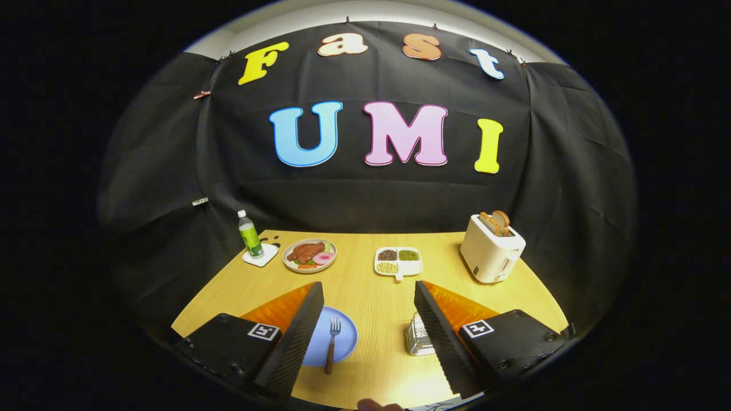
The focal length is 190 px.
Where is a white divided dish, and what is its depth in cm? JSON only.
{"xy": [409, 267], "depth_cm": 57.8}
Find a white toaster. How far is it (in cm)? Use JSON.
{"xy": [491, 252], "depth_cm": 42.1}
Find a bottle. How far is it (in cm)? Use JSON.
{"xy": [247, 230], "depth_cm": 58.2}
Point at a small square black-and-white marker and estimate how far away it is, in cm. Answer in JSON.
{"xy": [478, 329], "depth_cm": 6.1}
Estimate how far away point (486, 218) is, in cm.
50.1
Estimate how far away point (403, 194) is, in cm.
77.6
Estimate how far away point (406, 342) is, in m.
0.308
